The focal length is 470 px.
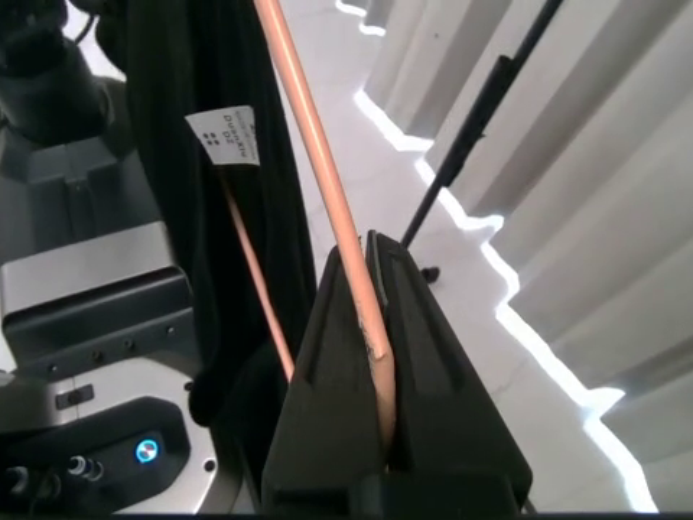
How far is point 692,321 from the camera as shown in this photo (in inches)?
35.87

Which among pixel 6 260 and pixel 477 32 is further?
pixel 477 32

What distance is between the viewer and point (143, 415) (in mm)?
342

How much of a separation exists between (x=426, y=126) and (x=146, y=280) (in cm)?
137.0

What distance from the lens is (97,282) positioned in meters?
0.373

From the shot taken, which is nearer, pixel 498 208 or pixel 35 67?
pixel 35 67

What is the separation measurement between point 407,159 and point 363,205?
28.2 centimetres

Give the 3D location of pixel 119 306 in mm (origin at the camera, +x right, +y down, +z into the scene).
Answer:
(-190, 39, 380)

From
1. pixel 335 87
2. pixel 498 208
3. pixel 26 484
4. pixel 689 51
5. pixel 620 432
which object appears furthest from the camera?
pixel 335 87

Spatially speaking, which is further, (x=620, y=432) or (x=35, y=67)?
(x=620, y=432)

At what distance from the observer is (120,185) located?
0.426 meters

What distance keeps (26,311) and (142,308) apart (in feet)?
0.283

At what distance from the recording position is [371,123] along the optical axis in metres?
1.745

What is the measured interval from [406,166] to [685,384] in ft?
3.390

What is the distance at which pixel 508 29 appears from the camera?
1.149m

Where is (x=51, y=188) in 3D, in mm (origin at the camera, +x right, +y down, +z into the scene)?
(-272, -66, 413)

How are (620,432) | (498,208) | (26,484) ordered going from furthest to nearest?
(498,208) > (620,432) > (26,484)

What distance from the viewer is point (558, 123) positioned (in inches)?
44.05

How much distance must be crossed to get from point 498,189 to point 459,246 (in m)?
0.222

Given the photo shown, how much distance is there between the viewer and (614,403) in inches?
43.34

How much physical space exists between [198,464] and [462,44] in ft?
4.164

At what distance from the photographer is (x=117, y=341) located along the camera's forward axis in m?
0.379

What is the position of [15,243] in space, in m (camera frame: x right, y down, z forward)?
(-0.284, -0.014, 0.383)
